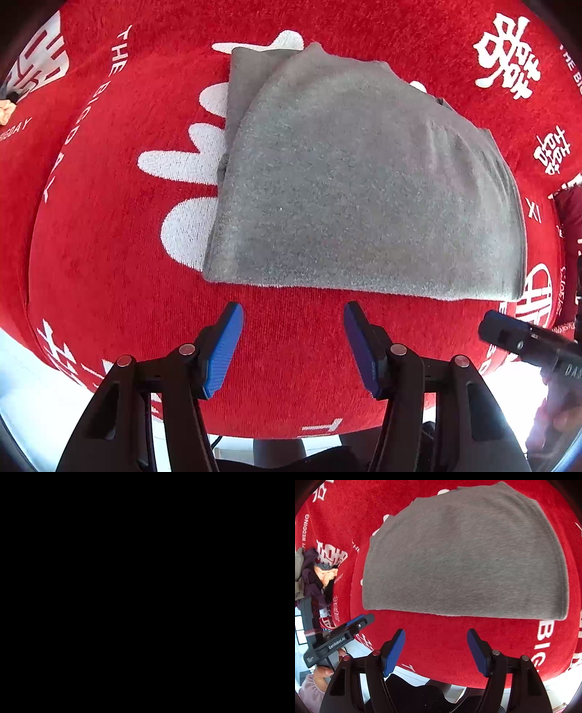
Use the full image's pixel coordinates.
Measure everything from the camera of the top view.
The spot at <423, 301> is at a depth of 7.2 in.
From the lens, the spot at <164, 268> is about 5.9 in away.
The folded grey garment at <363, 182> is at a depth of 6.4 in.
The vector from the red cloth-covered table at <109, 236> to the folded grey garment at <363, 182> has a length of 8.6 in.
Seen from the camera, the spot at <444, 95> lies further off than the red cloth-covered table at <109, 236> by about 3.0 in.
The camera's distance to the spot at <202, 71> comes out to 6.7 in.
